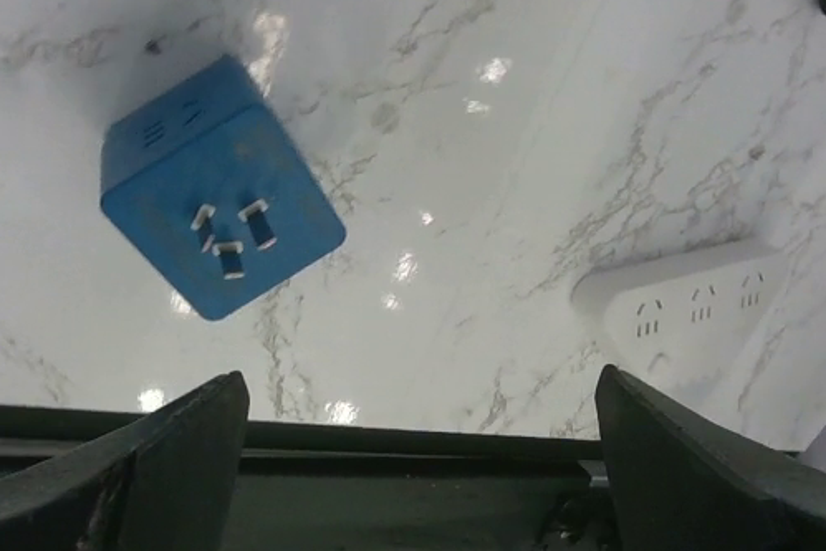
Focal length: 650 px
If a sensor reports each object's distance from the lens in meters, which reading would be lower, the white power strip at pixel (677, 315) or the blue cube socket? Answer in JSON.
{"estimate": "the blue cube socket"}
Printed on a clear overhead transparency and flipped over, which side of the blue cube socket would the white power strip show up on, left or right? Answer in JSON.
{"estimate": "left"}
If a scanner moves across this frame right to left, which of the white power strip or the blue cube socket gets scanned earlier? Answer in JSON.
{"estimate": "the white power strip"}
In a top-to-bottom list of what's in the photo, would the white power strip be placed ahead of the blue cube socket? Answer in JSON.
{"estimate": "no"}
